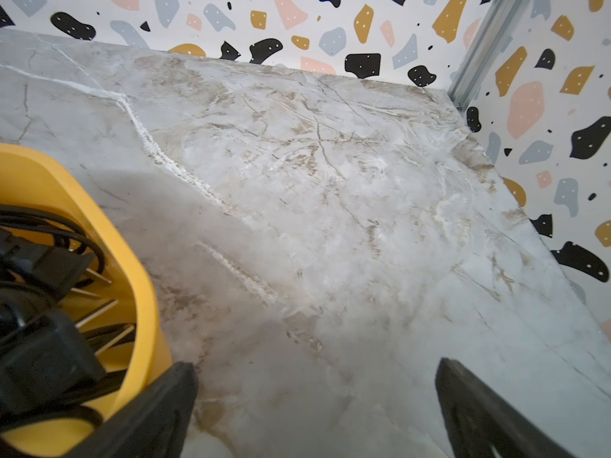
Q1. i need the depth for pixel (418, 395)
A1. It's roughly 14.4 centimetres from the lens.

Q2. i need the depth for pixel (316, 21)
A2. It's roughly 35.0 centimetres from the lens.

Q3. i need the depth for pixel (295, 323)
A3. It's roughly 16.0 centimetres from the lens.

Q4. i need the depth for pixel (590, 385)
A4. It's roughly 15.6 centimetres from the lens.

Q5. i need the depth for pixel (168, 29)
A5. It's roughly 35.5 centimetres from the lens.

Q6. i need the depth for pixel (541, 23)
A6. It's roughly 29.8 centimetres from the lens.

